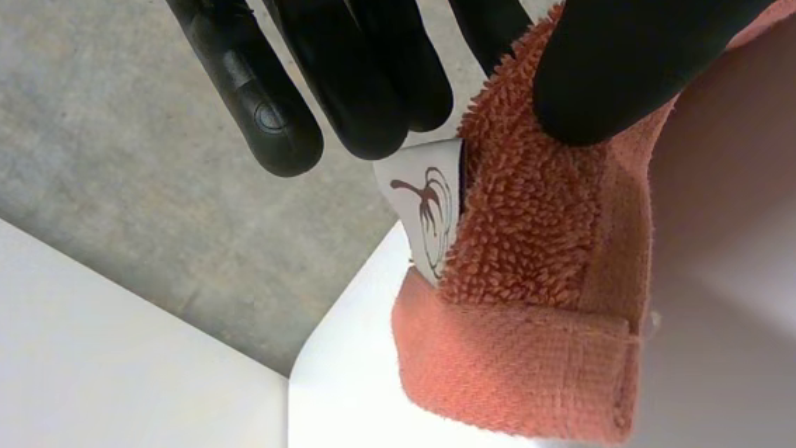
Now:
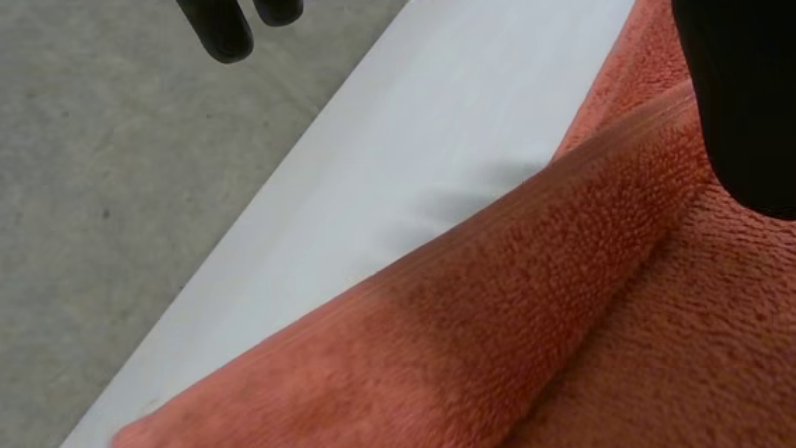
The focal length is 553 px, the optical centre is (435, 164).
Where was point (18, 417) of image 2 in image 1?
[342, 232]
